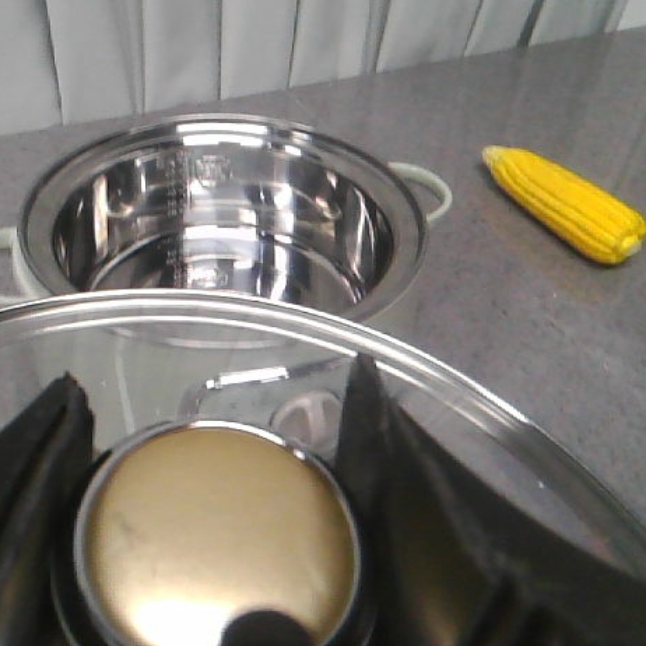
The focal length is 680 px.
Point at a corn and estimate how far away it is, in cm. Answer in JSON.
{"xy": [579, 211], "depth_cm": 58.1}
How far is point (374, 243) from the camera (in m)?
0.43
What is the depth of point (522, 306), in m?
0.54
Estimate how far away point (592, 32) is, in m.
1.02
